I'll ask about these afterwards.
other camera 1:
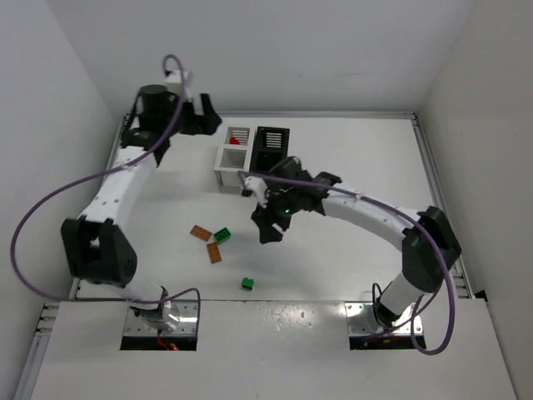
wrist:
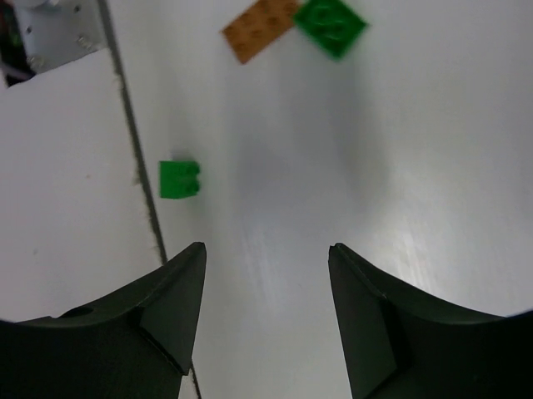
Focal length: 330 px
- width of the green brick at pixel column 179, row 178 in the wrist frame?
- around 0.035 metres
